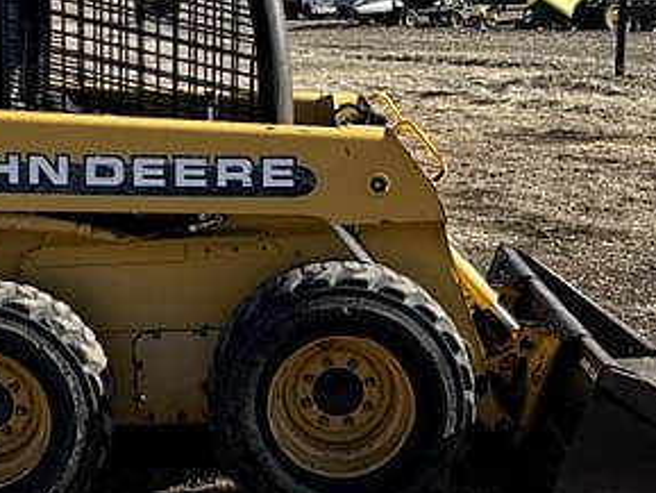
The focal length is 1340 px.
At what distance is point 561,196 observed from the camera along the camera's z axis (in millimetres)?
11388

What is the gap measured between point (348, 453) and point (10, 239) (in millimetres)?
1387

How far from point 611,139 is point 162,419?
10692mm

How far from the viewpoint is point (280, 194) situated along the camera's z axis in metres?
4.53

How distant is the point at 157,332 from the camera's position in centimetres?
470

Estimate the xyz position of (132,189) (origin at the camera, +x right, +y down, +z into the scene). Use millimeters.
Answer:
(-654, -191, 4474)

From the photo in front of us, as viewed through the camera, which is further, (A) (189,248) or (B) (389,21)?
(B) (389,21)

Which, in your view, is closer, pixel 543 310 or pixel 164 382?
pixel 164 382

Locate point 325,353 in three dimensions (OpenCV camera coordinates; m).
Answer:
(-0.01, 0.36, 4.54)

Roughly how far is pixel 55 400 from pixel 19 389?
0.16 metres

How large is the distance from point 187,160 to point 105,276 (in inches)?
21.1

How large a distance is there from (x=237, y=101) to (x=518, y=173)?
808cm

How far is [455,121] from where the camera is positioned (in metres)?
16.7

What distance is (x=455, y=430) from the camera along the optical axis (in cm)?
454

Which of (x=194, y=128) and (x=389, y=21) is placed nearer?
(x=194, y=128)

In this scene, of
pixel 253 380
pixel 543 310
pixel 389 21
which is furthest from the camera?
pixel 389 21

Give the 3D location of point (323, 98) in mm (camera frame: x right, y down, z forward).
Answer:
(-21, -633, 5784)

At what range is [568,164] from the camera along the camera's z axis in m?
13.1

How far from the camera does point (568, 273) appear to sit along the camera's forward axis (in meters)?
8.67

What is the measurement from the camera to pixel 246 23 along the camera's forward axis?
470 centimetres

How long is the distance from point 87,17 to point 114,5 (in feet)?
0.36

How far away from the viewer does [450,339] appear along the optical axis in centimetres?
453

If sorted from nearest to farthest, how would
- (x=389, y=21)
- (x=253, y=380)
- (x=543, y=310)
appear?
(x=253, y=380), (x=543, y=310), (x=389, y=21)
